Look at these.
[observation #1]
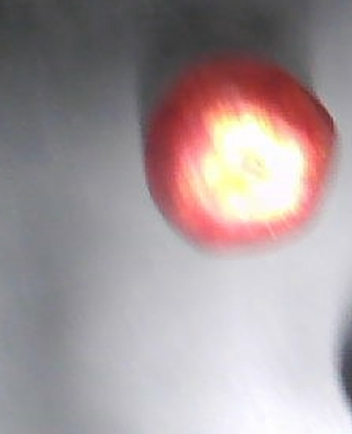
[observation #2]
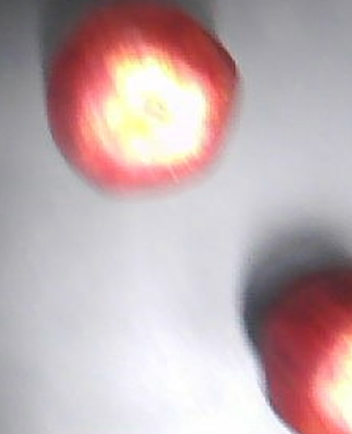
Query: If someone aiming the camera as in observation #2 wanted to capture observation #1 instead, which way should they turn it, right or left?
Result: left
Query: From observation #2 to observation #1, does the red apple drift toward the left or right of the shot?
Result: right
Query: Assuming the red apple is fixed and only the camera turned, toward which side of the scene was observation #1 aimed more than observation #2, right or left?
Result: left
